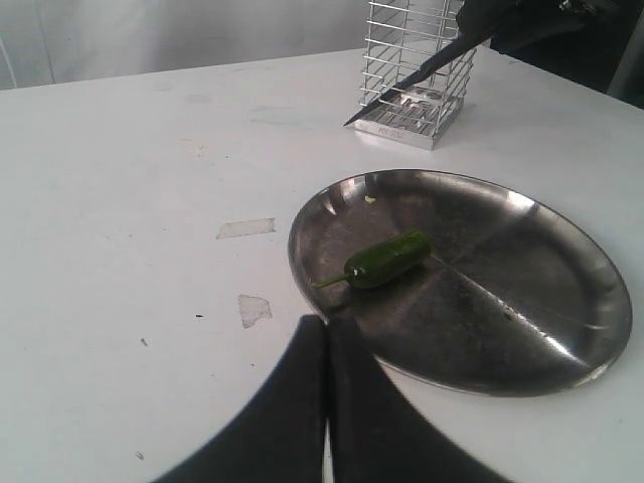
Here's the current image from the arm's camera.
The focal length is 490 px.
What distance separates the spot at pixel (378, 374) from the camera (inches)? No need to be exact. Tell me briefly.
3 inches, roughly.

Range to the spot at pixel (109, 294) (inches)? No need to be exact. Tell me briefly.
That's 13 inches.

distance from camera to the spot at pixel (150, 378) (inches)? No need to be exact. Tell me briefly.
11 inches or so.

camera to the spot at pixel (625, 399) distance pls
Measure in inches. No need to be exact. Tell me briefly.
Looks like 12 inches.

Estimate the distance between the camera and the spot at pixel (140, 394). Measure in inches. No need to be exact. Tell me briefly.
I'd say 11 inches.

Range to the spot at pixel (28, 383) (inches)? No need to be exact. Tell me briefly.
About 11 inches from the camera.

